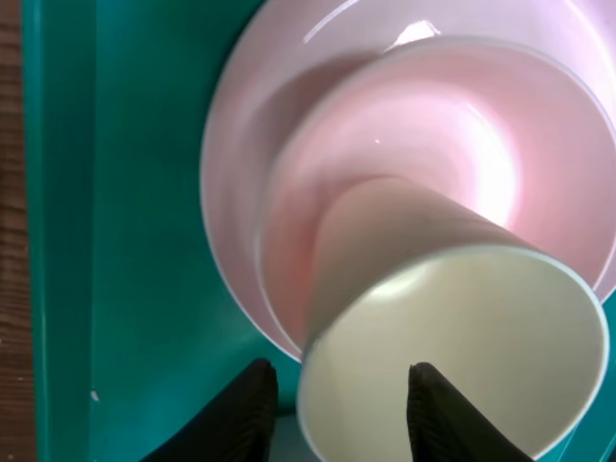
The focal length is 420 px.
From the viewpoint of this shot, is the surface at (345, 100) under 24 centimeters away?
Yep

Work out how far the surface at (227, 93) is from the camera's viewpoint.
Along the camera's viewing axis, the surface at (227, 93) is 14.3 centimeters out.

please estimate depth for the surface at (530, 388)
From the viewpoint of this photo, the surface at (530, 388) is 11.3 centimeters away.

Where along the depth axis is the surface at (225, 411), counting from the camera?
The depth of the surface at (225, 411) is 6.9 centimeters.

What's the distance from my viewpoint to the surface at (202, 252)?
The camera sees the surface at (202, 252) at a depth of 17.9 centimeters.

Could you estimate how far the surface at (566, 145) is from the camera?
The camera's distance to the surface at (566, 145) comes out to 15.2 centimeters.

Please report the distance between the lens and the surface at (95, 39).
The camera's distance to the surface at (95, 39) comes out to 14.7 centimeters.

